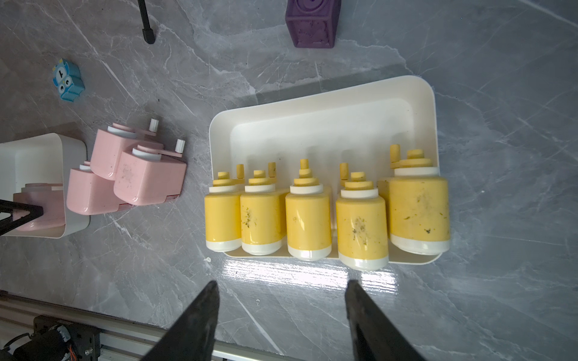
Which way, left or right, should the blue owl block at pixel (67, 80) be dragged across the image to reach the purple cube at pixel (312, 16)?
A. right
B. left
A. right
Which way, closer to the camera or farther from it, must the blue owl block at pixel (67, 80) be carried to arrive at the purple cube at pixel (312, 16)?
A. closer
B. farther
A. closer
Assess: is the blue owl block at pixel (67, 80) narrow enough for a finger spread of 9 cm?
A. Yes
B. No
A. Yes
